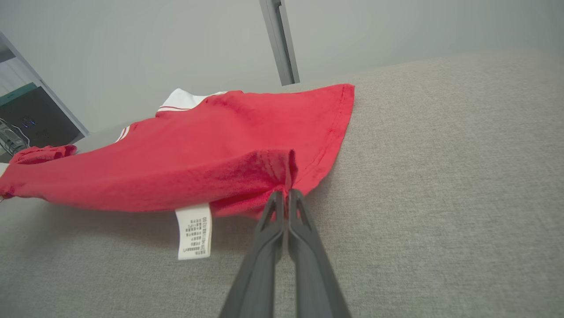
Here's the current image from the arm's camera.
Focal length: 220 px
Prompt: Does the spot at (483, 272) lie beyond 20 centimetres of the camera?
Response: nope

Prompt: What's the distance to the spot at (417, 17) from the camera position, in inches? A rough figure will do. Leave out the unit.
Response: 22

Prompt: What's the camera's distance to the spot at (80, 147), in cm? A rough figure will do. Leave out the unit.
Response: 46

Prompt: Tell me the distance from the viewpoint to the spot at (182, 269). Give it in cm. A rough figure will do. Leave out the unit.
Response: 18

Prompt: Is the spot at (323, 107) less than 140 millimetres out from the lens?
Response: nope

